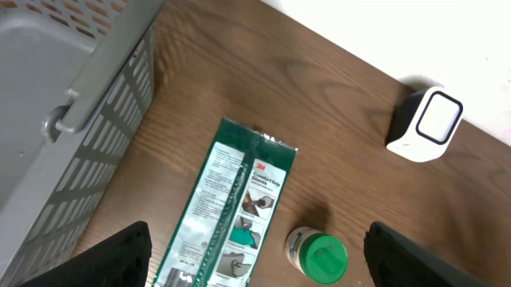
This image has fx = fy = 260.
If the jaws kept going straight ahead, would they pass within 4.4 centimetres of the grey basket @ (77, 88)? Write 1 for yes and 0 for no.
0
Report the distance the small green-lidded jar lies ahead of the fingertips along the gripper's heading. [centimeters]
Around 18.5 centimetres.
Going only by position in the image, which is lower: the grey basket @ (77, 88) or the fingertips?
The fingertips.
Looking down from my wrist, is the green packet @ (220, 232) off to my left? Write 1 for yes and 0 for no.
1
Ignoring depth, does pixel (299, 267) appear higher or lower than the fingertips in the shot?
Lower.
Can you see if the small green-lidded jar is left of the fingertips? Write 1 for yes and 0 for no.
0
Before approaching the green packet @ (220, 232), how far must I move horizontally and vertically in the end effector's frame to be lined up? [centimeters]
5.5 centimetres left, then 22.3 centimetres down.
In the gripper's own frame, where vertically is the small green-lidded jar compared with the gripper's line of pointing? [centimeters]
22.0 centimetres down.
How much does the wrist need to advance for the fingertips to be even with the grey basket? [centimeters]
Around 6.5 centimetres.
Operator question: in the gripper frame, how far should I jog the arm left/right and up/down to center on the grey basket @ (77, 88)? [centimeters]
9.5 centimetres left, then 3.9 centimetres up.
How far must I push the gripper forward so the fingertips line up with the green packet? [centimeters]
Around 22.4 centimetres.
